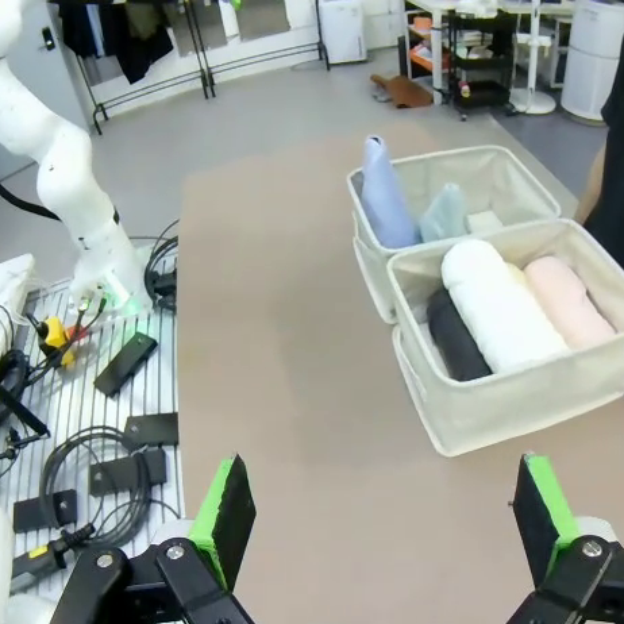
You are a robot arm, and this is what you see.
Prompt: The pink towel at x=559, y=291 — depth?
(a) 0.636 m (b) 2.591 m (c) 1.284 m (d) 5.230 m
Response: (a) 0.636 m

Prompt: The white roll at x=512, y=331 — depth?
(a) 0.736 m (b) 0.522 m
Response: (b) 0.522 m

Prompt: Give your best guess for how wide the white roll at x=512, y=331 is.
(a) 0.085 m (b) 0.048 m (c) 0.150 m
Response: (a) 0.085 m

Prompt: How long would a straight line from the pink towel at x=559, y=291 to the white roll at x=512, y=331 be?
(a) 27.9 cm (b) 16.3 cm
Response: (b) 16.3 cm

